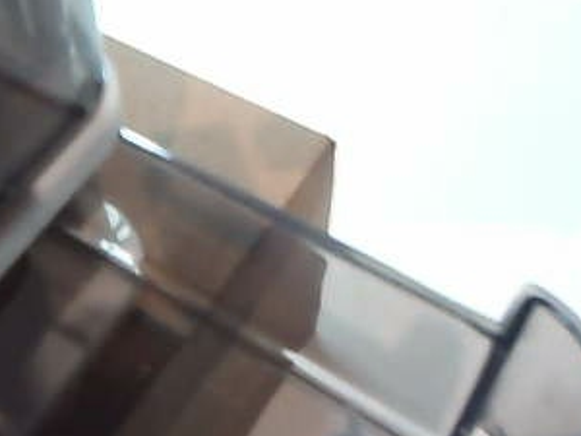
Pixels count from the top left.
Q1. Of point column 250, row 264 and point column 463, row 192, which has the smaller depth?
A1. It looks like point column 250, row 264 is nearer.

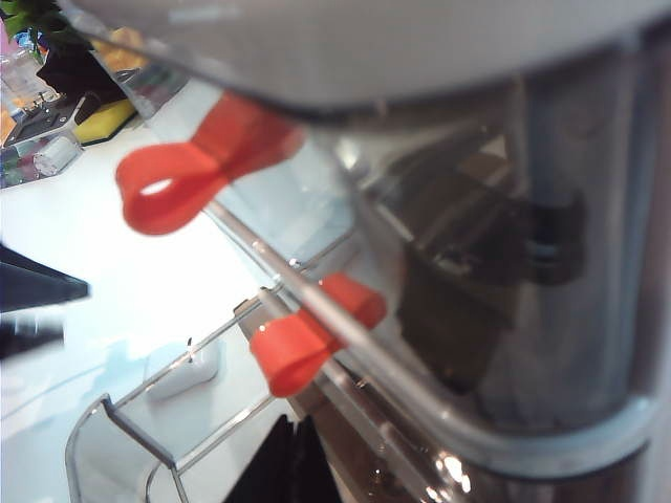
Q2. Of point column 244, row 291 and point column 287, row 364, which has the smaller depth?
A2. It looks like point column 287, row 364 is nearer.

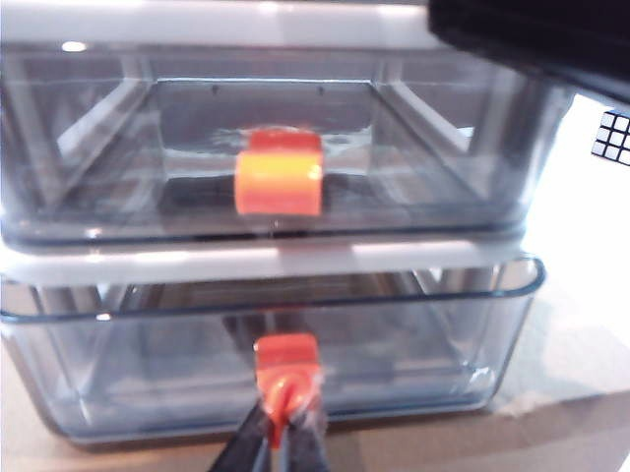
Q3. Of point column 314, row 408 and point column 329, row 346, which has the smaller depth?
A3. It looks like point column 314, row 408 is nearer.

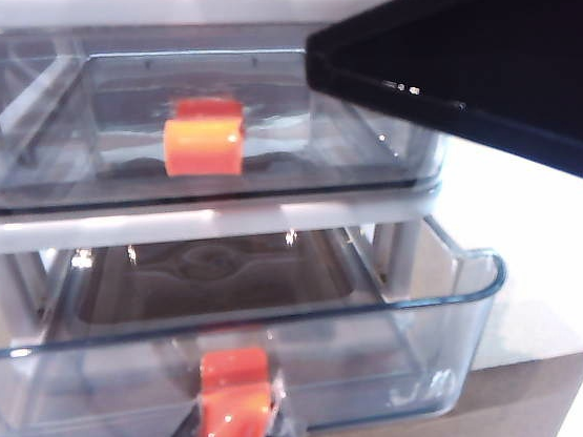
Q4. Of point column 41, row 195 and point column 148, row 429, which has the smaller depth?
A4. It looks like point column 41, row 195 is nearer.

